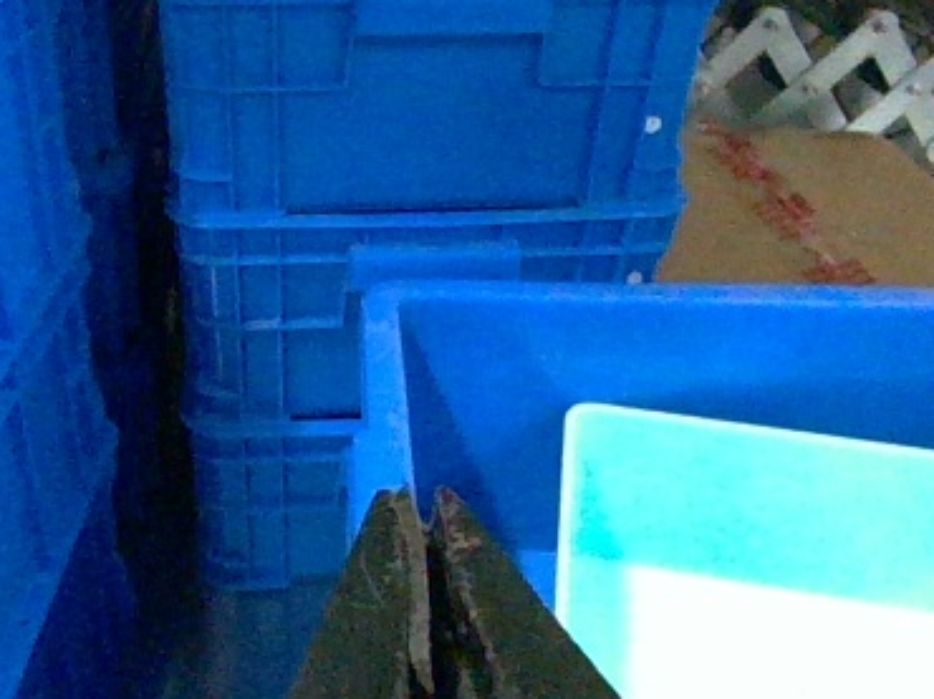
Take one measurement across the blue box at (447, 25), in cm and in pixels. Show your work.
Actual span ~ 30.3 cm
Edge pixels: (162, 25), (705, 25)
Apparent span = 705 - 162 = 543 px
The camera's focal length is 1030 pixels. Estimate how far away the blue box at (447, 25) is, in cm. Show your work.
Distance from the camera = focal length * actual span / apparent span = 1030 * 30.3 / 543 = 57.5 cm
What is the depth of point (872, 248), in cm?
87.0
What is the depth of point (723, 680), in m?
0.498
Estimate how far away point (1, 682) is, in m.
0.490
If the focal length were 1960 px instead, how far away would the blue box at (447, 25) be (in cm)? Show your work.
Distance from the camera = focal length * actual span / apparent span = 1960 * 30.3 / 543 = 109.4 cm
